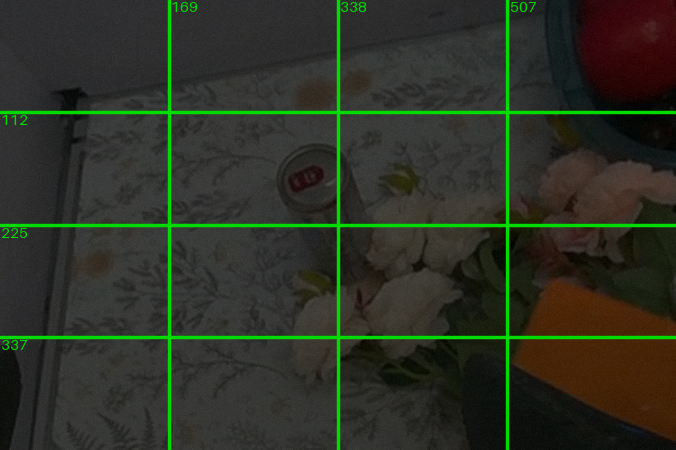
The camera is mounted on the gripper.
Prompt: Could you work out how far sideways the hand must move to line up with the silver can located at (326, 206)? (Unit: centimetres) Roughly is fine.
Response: I'd say 5 centimeters to the right.

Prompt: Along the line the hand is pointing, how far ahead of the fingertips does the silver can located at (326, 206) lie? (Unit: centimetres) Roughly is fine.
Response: Around 28 centimeters to go.

